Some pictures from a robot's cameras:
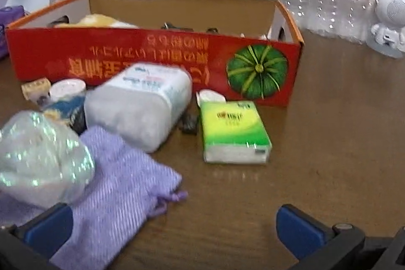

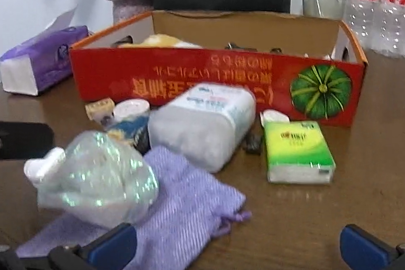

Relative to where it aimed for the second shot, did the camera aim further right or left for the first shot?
right
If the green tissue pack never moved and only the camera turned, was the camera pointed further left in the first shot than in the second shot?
no
